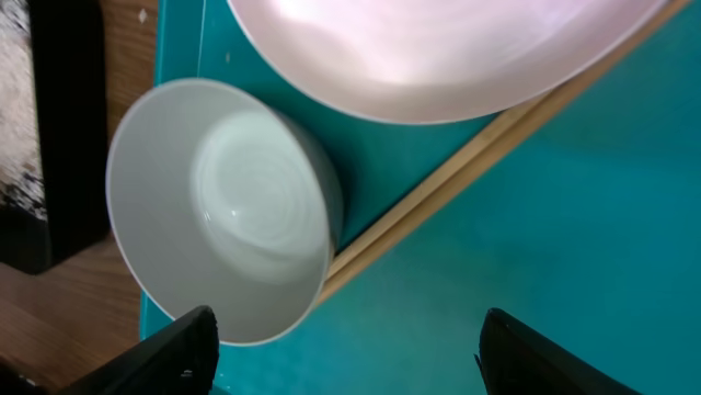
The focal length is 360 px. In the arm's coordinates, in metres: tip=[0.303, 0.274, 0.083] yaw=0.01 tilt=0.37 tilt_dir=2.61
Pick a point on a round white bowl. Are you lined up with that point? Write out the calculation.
Round white bowl: at (225, 191)
Spot straight below the gripper: (403, 227)
Error right in the picture: about -0.099 m
Error up in the picture: about 0.011 m
Picture right, in the arm's axes = (cos(yaw), sin(yaw)) = (cos(0.01), sin(0.01)) = (1.000, 0.010)
Picture up, in the arm's axes = (-sin(yaw), cos(yaw)) = (-0.010, 1.000)
Move = error right * picture right + error up * picture up = -0.099 * (1.000, 0.010) + 0.011 * (-0.010, 1.000) = (-0.099, 0.010) m
New position = tip + move = (0.303, 0.274) + (-0.099, 0.010) = (0.204, 0.284) m
Distance to move = sqrt((-0.099)^2 + 0.010^2) = 0.100 m
Lined up (within 0.02 m)? 0.100 >= 0.02, so no
